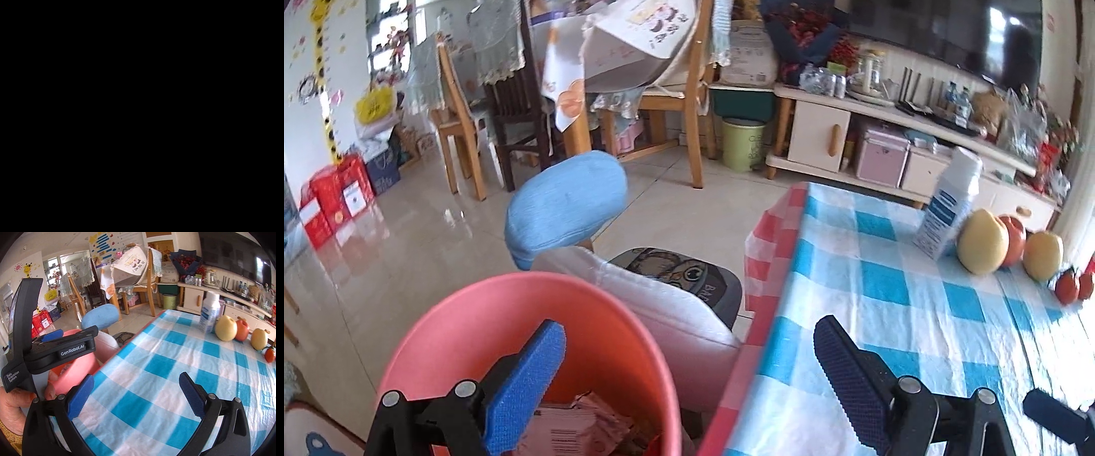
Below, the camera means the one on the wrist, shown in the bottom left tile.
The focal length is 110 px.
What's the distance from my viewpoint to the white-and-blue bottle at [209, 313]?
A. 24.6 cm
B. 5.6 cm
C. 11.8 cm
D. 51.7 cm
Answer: A. 24.6 cm
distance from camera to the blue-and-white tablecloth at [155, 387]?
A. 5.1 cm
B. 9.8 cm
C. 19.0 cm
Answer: C. 19.0 cm
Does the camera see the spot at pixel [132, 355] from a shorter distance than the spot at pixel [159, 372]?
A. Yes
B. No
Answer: B. No
